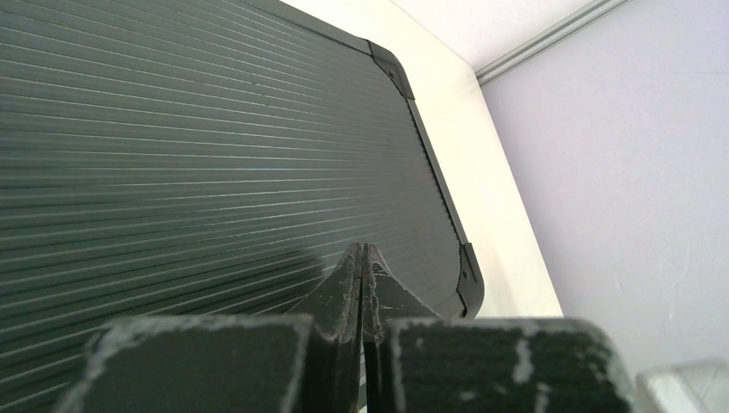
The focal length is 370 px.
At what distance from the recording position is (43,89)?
0.326 feet

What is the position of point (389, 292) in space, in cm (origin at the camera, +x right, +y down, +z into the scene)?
(0.6, 2.1, 9.3)

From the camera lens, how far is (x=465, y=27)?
723mm

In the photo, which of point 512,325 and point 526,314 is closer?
point 512,325

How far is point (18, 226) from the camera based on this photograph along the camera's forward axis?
8.6cm

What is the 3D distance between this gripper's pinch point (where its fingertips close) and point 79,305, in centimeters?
9.1

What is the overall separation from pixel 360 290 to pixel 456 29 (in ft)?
2.47

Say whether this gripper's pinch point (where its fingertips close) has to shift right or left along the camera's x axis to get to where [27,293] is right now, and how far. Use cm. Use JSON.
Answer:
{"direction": "left", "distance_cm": 7.5}

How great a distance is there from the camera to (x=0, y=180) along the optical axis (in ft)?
0.29

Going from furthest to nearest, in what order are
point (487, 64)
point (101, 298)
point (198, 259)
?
1. point (487, 64)
2. point (198, 259)
3. point (101, 298)

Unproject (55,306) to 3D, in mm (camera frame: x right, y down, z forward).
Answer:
(-73, 23, 85)

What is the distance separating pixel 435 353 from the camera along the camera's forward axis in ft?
0.10

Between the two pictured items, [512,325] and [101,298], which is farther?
[101,298]

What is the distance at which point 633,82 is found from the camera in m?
0.71

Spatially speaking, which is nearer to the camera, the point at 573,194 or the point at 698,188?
the point at 698,188

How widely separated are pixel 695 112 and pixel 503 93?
13.94 inches

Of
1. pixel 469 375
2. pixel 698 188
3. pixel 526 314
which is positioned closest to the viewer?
pixel 469 375

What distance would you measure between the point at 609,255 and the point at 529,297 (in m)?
0.25

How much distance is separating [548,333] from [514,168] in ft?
2.89

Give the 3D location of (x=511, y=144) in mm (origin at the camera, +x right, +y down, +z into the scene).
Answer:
(336, -146, 850)

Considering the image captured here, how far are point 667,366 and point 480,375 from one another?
0.87 metres

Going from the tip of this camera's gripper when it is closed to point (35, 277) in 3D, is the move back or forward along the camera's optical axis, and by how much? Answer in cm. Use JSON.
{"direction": "back", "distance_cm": 6.5}

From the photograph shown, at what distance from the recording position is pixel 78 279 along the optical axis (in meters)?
0.09

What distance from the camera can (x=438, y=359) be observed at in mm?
32

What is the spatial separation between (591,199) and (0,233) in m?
0.86

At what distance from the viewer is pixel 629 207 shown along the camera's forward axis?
0.71 m

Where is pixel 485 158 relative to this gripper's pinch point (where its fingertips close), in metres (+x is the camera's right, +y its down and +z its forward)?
(0.220, -0.108, 0.527)
